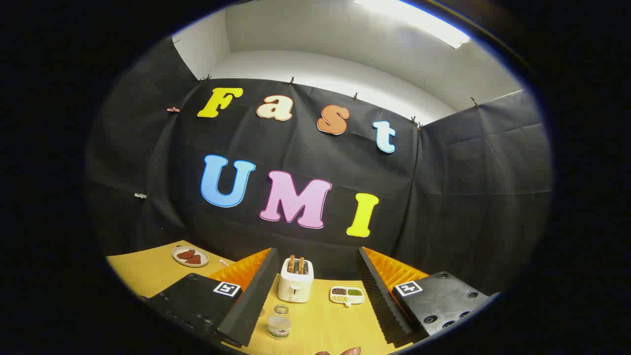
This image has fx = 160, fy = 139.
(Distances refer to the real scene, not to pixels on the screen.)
The Euclidean distance from the spot at pixel x=234, y=107 to the spot at pixel x=361, y=81 measures 44.9 inches.
Looking through the camera, the spot at pixel x=302, y=276 is about 19.5 inches away.
The Euclidean distance from the spot at pixel x=234, y=150 to the spot at pixel x=302, y=276 measures 32.2 inches.
The camera is separated from the spot at pixel x=234, y=150 by 32.5 inches.
